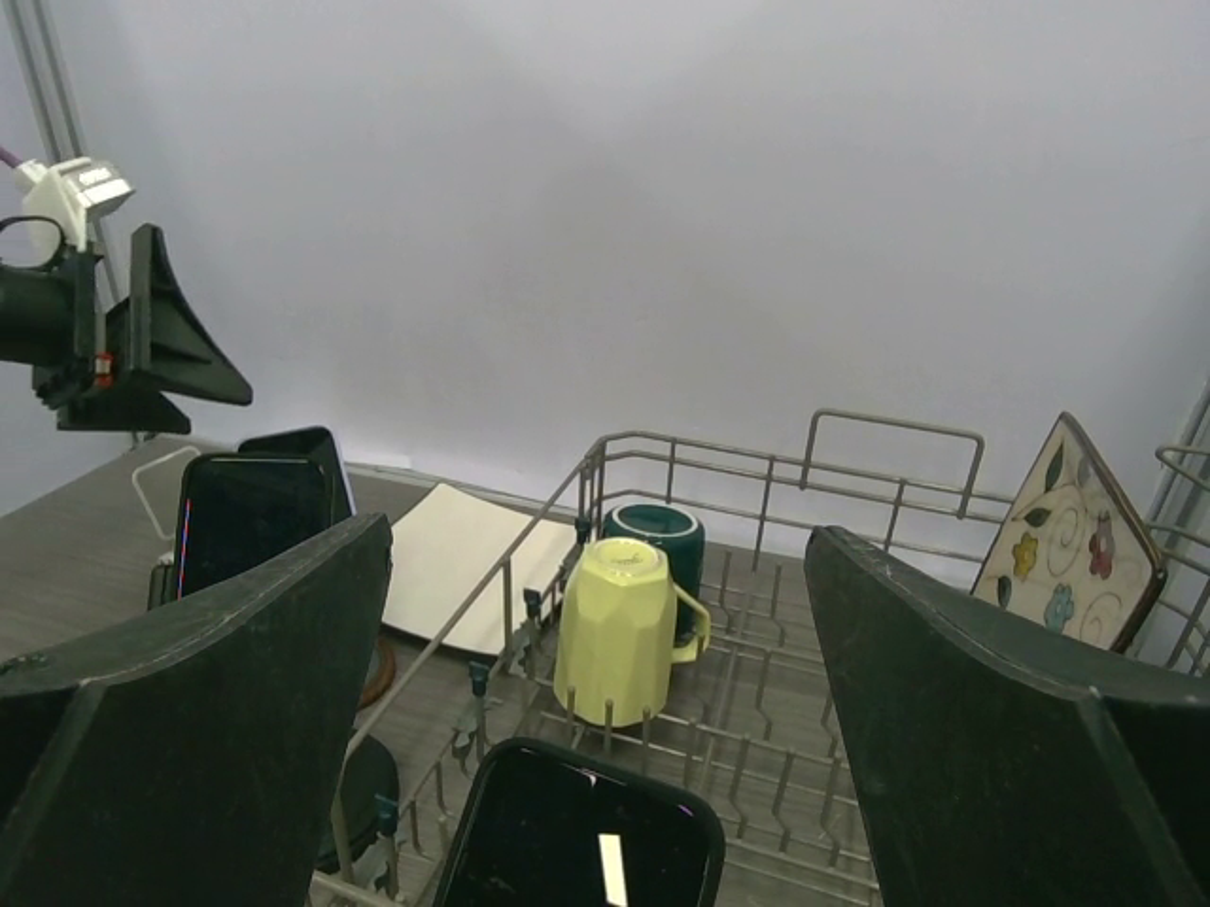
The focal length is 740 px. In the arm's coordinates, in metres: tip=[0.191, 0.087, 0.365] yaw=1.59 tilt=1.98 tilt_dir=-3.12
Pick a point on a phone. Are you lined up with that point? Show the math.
Phone: pixel (560, 830)
Spot straight below the gripper: (587, 891)
Gap right in the image ~ -0.008 m
Gap up in the image ~ 0.014 m
Image right, in the arm's axes = (cos(yaw), sin(yaw)) = (cos(1.59), sin(1.59)) = (-0.019, 1.000)
Image up, in the arm's axes = (-sin(yaw), cos(yaw)) = (-1.000, -0.019)
Move = gap right * image right + gap up * image up = -0.008 * (-0.019, 1.000) + 0.014 * (-1.000, -0.019) = (-0.014, -0.008) m
Goal = tip + move = (0.191, 0.087) + (-0.014, -0.008) = (0.177, 0.079) m
Length of the move = sqrt((-0.014)**2 + (-0.008)**2) = 0.016 m
Lined up (within 0.02 m)? 0.016 < 0.02, so yes
